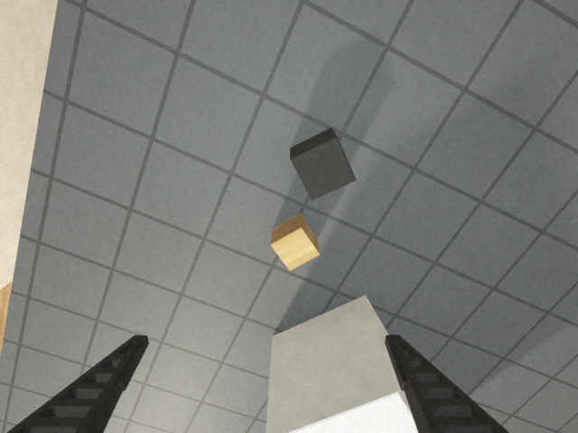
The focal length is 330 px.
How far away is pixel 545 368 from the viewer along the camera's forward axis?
0.962ft

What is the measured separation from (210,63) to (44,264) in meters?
0.196

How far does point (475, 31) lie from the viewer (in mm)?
190

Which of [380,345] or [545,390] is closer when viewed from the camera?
[380,345]

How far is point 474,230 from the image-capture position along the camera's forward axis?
0.240m

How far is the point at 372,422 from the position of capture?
0.629 ft

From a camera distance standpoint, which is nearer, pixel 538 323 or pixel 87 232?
pixel 87 232

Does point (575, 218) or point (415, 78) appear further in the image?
point (575, 218)

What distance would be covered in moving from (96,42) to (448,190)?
0.779 feet

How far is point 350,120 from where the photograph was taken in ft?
0.688

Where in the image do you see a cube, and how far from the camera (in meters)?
(294,242), 0.218 meters

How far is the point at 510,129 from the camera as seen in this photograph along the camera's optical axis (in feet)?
0.694

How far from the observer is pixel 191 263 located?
0.828 ft

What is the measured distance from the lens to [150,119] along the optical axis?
0.210 meters

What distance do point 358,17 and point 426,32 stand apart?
4.0cm

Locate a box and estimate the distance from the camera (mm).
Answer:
[336, 376], 212 mm

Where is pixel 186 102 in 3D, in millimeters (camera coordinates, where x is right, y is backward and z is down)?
(-63, -206, -70)

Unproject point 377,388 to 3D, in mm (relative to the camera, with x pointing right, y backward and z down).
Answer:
(51, -191, 98)

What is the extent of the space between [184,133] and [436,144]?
162 mm
